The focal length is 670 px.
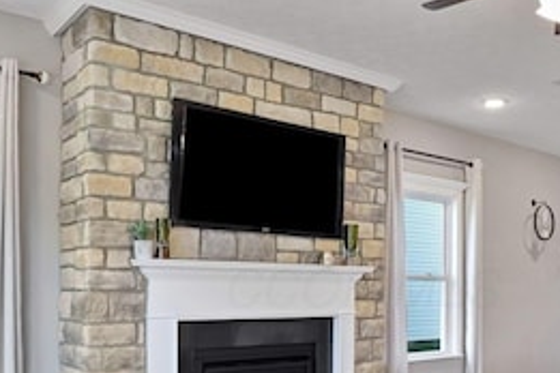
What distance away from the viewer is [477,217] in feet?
19.2

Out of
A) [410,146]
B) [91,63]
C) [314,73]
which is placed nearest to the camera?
[91,63]

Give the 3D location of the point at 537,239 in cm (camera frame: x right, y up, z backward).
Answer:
(268, -54, -665)

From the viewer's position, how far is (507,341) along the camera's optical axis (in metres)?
6.24

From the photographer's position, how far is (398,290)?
517 centimetres

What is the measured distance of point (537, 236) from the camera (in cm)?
664

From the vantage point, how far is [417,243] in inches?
227

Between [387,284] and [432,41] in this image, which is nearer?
[432,41]

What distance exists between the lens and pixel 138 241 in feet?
12.0

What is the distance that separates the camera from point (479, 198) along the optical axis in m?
5.94

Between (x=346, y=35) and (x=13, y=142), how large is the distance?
1.92m

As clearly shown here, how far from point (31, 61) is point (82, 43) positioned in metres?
0.41

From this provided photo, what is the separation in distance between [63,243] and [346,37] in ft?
6.60

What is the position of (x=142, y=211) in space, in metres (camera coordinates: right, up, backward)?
(-0.73, -0.15, -3.76)

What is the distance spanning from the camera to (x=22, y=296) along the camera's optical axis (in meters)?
3.80

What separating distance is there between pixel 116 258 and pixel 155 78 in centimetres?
101

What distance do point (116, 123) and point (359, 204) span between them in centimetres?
173

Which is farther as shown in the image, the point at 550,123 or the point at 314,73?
the point at 550,123

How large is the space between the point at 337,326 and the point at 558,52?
223 cm

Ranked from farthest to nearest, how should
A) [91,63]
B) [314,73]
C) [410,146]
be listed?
[410,146]
[314,73]
[91,63]

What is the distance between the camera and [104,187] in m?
3.65

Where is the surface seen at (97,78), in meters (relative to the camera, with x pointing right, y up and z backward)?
(-0.91, 0.53, -3.70)
